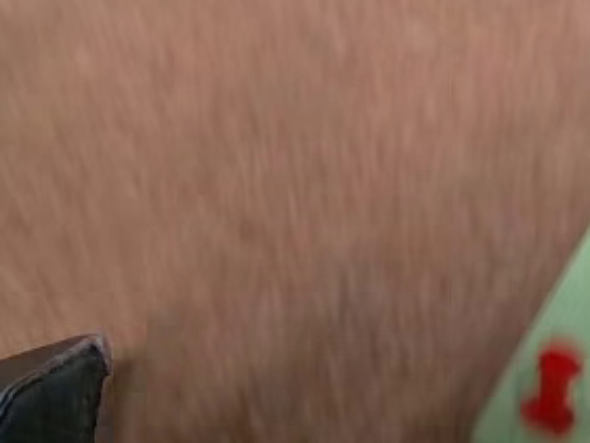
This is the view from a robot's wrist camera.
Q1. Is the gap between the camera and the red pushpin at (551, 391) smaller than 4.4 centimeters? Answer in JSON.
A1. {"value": false}

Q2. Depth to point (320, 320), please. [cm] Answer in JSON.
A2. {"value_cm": 12.1}

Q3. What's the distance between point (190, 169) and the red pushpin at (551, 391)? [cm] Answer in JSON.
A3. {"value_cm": 7.2}

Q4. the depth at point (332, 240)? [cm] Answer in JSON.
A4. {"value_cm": 13.3}

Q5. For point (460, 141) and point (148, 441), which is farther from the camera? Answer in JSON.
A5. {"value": "point (460, 141)"}

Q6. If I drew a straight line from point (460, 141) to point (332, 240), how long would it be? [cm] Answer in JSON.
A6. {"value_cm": 3.3}

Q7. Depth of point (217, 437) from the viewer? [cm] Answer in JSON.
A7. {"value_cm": 10.7}

